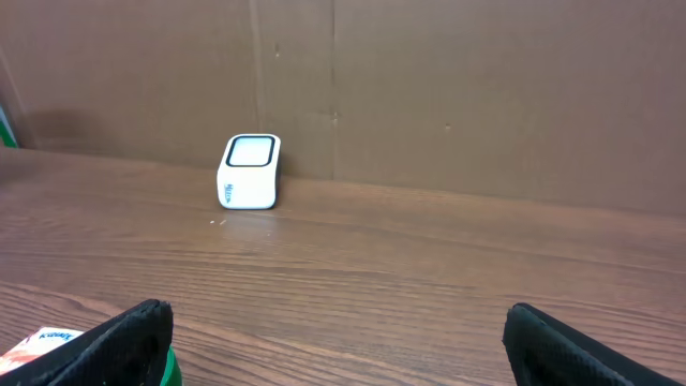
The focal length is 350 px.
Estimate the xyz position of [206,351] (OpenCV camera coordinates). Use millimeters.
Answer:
(-119, 142, 307)

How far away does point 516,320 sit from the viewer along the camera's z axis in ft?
0.292

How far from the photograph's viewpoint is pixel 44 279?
1.287ft

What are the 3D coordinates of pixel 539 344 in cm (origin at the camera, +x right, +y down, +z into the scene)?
(4.5, 3.5, 7.8)

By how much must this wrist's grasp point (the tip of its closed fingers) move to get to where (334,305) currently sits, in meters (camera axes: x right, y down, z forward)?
(-0.005, 0.083, 0.266)

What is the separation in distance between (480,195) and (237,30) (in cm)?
50.6

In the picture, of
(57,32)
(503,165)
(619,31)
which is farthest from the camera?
(57,32)

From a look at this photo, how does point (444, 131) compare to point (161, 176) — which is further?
point (161, 176)

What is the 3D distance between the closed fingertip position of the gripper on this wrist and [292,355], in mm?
240

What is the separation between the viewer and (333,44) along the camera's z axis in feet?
1.837

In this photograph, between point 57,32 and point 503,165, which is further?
point 57,32

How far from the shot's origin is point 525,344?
0.277ft

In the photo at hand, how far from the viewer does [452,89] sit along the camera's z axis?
21.33 inches

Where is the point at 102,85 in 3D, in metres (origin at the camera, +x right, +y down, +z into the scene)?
(-0.494, -0.221, 0.717)

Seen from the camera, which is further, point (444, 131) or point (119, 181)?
point (119, 181)

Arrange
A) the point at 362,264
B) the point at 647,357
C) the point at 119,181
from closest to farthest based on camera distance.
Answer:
the point at 647,357 → the point at 362,264 → the point at 119,181

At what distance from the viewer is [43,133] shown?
82.1cm

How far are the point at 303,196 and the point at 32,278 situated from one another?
364 mm

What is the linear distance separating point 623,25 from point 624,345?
0.404 meters

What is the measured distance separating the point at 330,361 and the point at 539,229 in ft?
1.215

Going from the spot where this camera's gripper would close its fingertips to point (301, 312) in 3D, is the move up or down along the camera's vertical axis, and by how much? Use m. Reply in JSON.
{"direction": "down", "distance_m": 0.087}

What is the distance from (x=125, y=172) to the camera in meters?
0.689

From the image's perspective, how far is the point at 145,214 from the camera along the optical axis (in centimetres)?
53.3

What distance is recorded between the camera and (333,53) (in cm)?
56.6

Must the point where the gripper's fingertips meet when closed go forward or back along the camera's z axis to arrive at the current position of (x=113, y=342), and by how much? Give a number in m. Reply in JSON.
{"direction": "back", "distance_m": 0.023}

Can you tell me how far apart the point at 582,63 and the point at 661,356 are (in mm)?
376

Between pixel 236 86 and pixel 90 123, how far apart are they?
39.4cm
